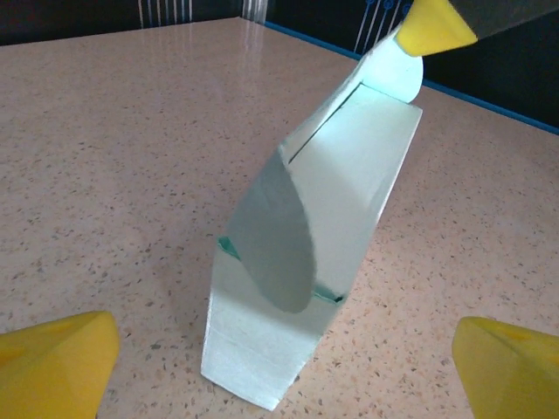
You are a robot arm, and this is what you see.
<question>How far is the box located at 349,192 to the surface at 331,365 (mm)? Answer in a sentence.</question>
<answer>The box located at 349,192 and the surface at 331,365 sit about 107 mm from each other.</answer>
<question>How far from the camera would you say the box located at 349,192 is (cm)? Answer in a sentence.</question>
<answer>The distance between the lens and the box located at 349,192 is 12.5 cm.</answer>
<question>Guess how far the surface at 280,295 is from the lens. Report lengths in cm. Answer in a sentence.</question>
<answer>The distance between the lens and the surface at 280,295 is 10.1 cm.</answer>
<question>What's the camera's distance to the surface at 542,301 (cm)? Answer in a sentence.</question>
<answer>The estimated depth of the surface at 542,301 from the camera is 24.2 cm.</answer>
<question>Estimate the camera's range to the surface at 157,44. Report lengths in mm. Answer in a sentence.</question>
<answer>Relative to the camera, the surface at 157,44 sits at a depth of 516 mm.</answer>
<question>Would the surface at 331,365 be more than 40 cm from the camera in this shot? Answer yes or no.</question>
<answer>no</answer>
